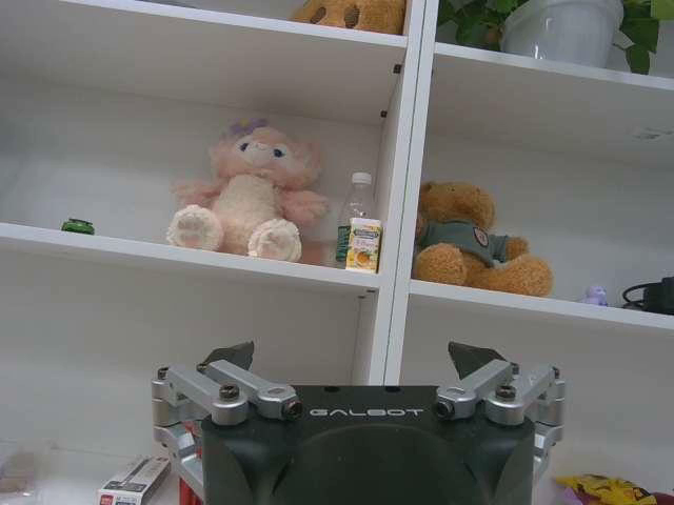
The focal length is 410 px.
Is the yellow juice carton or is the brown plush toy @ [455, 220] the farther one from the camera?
the brown plush toy

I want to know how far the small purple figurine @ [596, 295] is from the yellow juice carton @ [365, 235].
37.1 cm

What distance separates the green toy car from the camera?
55.6 cm

